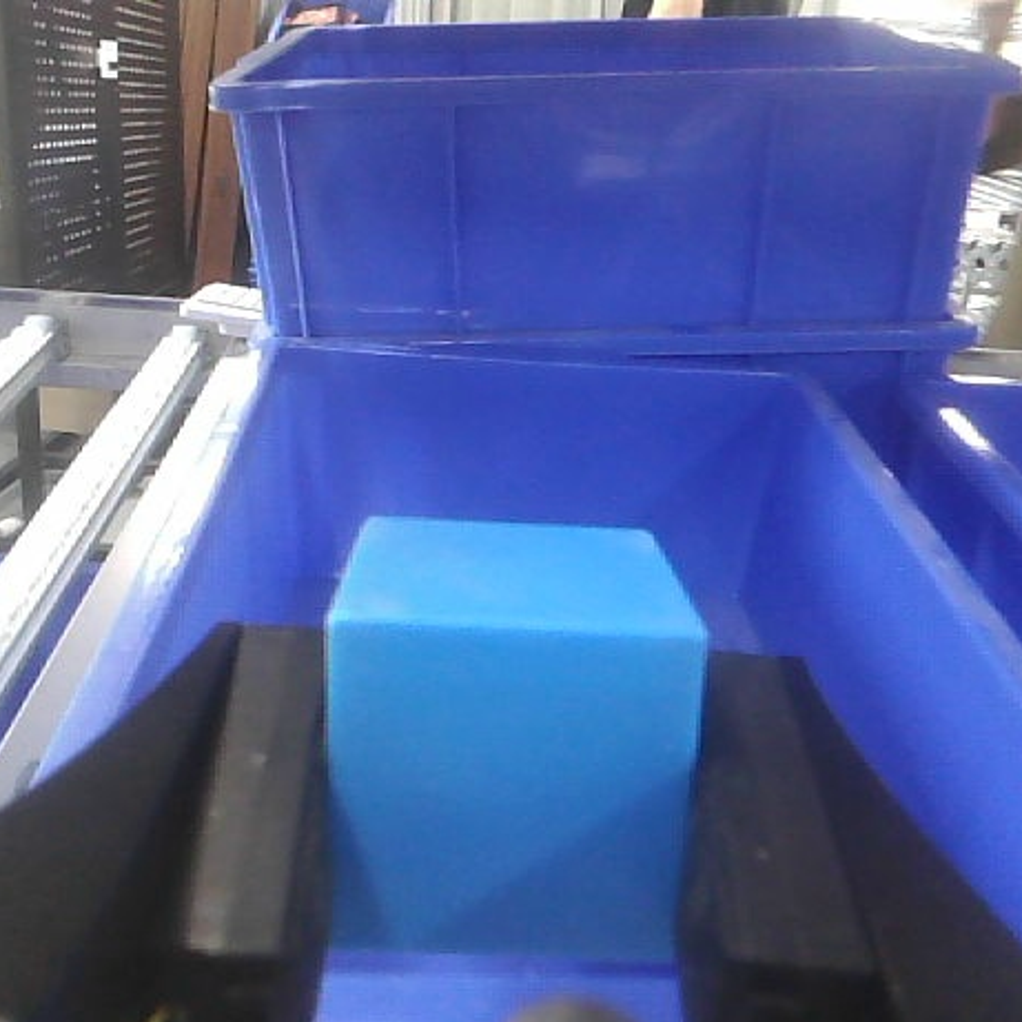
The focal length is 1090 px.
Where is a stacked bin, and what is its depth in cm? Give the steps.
Location: (610, 200)
Opposite edges: (242, 185), (967, 190)
Apparent size = √((967 - 242)² + (190 - 185)²) = 725 px
True size ≈ 43.5 cm
Depth = focal length × true size / apparent size = 1090 × 43.5 / 725 = 65.4 cm
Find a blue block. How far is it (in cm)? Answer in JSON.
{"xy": [515, 734], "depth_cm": 10.3}
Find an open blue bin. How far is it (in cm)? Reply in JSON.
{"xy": [843, 577], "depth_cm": 57.8}
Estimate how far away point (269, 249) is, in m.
0.680
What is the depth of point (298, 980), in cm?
8.7
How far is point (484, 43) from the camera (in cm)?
88.8
